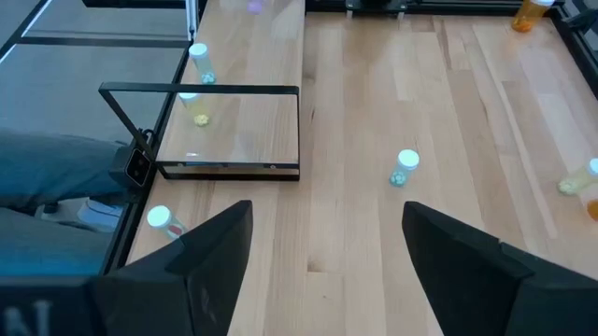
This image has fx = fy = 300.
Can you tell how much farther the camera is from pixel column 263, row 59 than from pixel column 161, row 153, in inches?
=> My estimate is 4 in.
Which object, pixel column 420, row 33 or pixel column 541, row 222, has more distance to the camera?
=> Looks like pixel column 420, row 33.
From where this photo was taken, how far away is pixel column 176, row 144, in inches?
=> It's about 17 in away.
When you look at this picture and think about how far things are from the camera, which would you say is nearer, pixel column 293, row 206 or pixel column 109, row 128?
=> Pixel column 293, row 206 is nearer the lens.
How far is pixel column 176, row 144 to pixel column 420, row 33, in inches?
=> About 21 in, straight-line.
